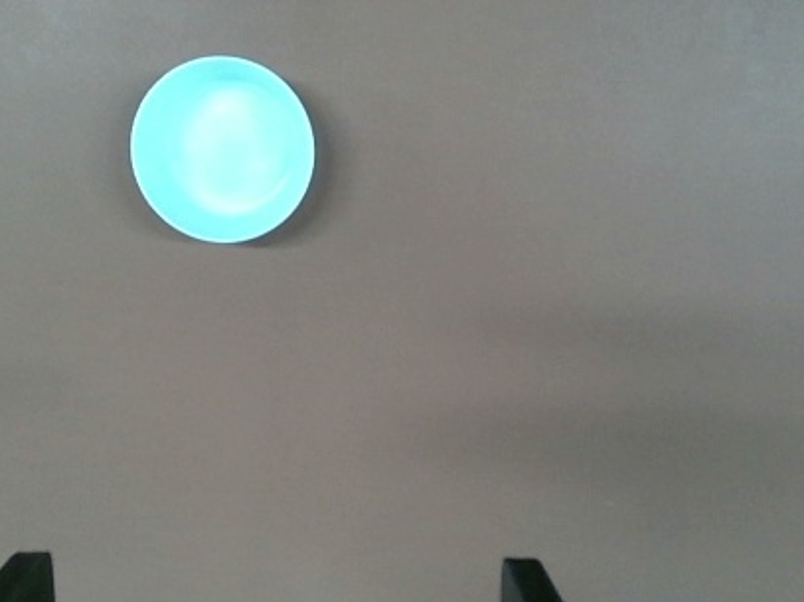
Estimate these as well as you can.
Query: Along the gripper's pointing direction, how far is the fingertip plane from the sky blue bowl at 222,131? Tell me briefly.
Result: Close to 38.9 cm.
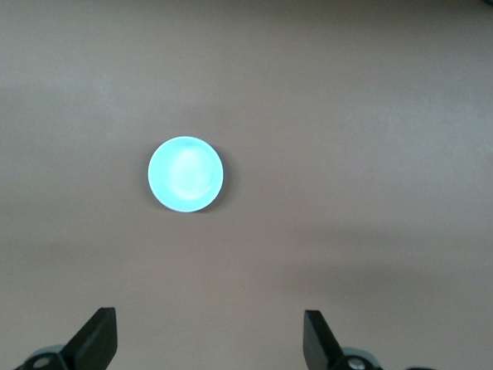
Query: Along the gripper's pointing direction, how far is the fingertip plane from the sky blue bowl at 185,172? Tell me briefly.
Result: Close to 39.9 cm.
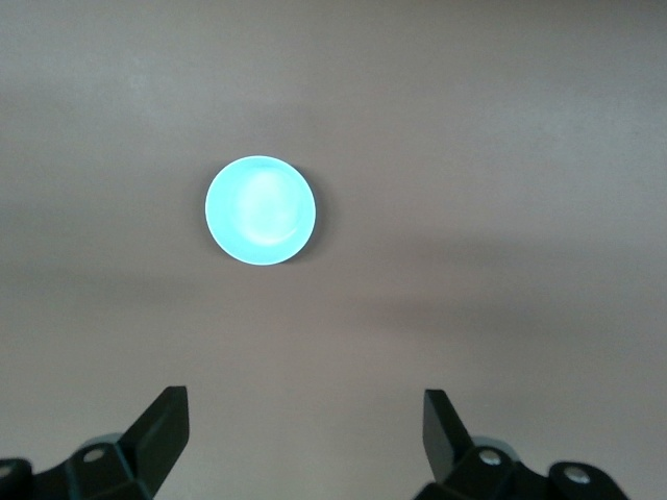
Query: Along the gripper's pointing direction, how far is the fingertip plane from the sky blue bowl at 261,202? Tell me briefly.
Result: Close to 32.5 cm.
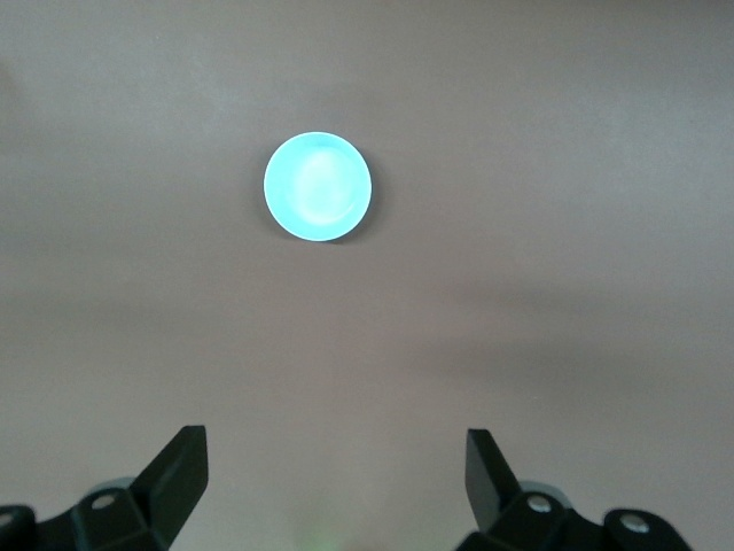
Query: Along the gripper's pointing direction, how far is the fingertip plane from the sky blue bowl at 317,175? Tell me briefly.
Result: Close to 38.8 cm.
